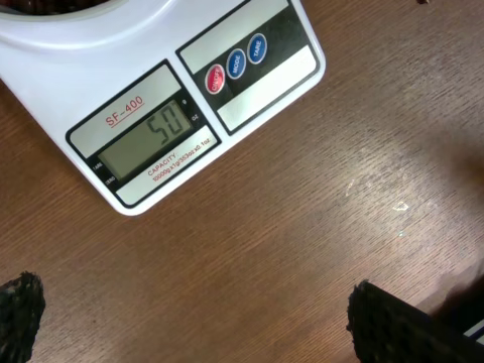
Moving straight along its axis, the tool tip reaches the level of the scale seen at <148, 80> after 109mm.
To be in line with the scale seen at <148, 80>, the fingertips should slide 28mm to the left.
According to the wrist camera, the scale seen at <148, 80> sits relative to the claw's center line at 45mm up.
